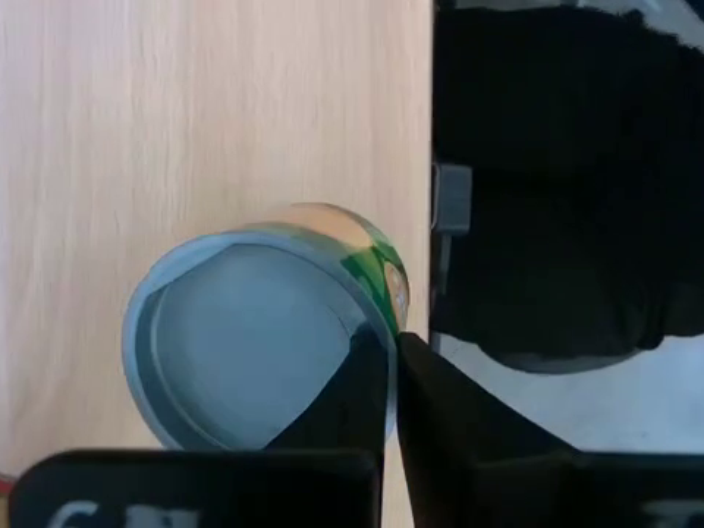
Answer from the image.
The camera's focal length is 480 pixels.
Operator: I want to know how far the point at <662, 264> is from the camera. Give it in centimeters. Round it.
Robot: 50
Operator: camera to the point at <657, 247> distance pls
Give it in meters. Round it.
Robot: 0.50
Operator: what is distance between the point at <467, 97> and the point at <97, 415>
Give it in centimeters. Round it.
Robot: 46
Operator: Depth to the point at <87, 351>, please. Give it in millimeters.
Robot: 157
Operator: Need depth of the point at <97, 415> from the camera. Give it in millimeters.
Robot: 159
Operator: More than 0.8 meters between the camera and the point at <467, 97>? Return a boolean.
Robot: False
